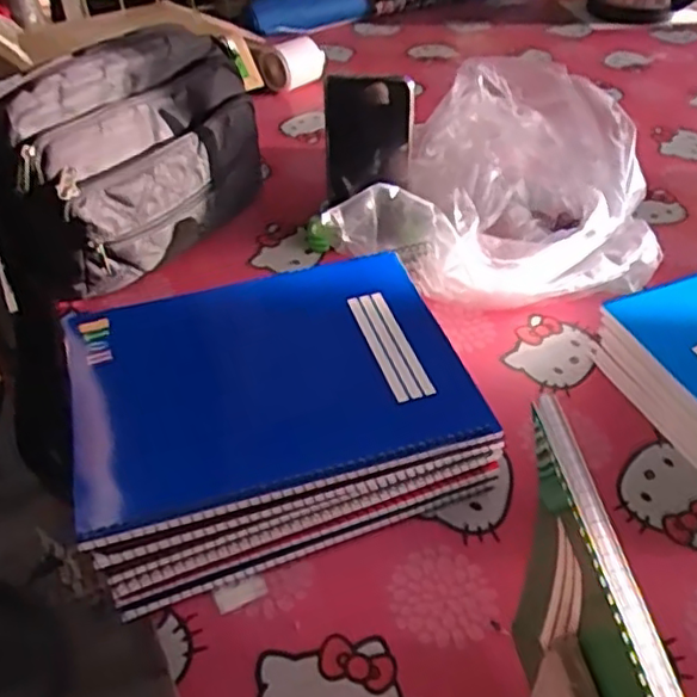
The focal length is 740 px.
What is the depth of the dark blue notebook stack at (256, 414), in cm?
52.0
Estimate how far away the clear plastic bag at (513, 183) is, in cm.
73.4
